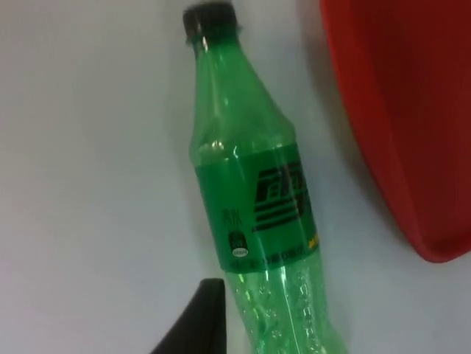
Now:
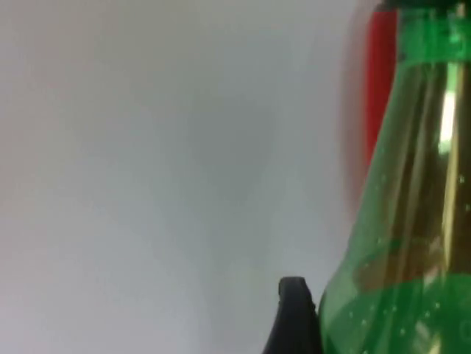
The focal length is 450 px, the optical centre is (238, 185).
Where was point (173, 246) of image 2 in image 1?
[152, 121]
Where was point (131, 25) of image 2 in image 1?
out of view
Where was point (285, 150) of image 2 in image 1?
[254, 26]
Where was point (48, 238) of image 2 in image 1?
[26, 112]
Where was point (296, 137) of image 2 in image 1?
[264, 12]
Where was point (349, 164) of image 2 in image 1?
[314, 40]
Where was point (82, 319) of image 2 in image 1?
[67, 194]
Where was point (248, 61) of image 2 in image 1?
out of view
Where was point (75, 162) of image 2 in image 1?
[48, 34]
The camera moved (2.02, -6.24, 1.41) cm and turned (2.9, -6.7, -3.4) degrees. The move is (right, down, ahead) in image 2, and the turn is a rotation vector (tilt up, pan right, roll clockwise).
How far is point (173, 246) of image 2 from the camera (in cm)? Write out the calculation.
Match in image 1: (152, 121)
Lens distortion: small
With the camera's turn undone = (152, 121) rotated by (-2.9, 6.7, 3.4) degrees = (209, 142)
Disparity in y = 142 − 246 = -104 px
Pixels from centre = 142 − 185 = -43 px
Depth = (focal length × move down − pixels from centre × move ahead) / disparity = (450 × (-6.24) − (-43) × 1.41) / (-104) = (-2808 − (-60.63)) / (-104) = -2747.37 / (-104) = 26.4 cm
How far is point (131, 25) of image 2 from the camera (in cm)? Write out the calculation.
Match in image 1: out of view, so can't triangulate
Depth by eye ≈ 24.8 cm
